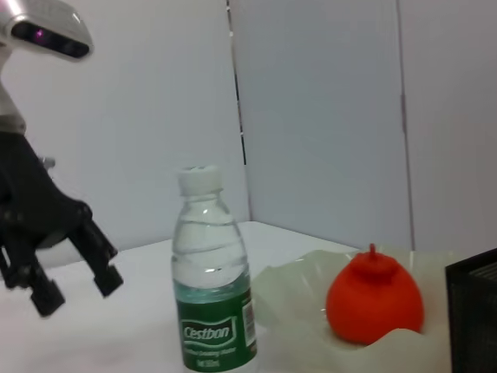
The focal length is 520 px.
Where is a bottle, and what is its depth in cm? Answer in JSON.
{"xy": [208, 262], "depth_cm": 39.2}
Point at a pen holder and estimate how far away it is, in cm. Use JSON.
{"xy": [484, 282], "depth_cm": 30.1}
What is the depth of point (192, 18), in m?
0.931
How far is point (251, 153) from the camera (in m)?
0.977
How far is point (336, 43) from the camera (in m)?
0.730
